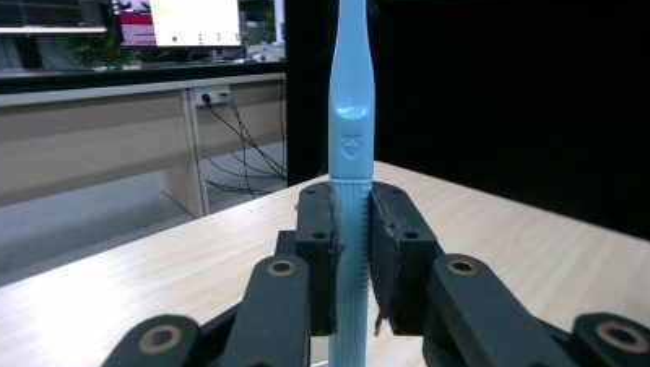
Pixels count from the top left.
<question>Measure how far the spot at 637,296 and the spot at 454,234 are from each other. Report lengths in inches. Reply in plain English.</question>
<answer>Taking depth into account, the spot at 637,296 and the spot at 454,234 are 7.5 inches apart.</answer>
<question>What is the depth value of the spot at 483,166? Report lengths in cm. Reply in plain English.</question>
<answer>In this image, the depth of the spot at 483,166 is roughly 100.8 centimetres.</answer>
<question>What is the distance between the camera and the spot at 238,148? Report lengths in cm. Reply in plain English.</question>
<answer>From where the picture was taken, the spot at 238,148 is about 150.4 centimetres away.</answer>
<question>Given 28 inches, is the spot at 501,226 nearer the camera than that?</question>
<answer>yes</answer>
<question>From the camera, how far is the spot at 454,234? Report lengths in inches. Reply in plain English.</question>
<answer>The estimated depth of the spot at 454,234 from the camera is 18.5 inches.</answer>
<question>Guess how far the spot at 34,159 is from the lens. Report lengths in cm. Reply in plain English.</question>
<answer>The spot at 34,159 lies at roughly 105.4 centimetres from the camera.</answer>
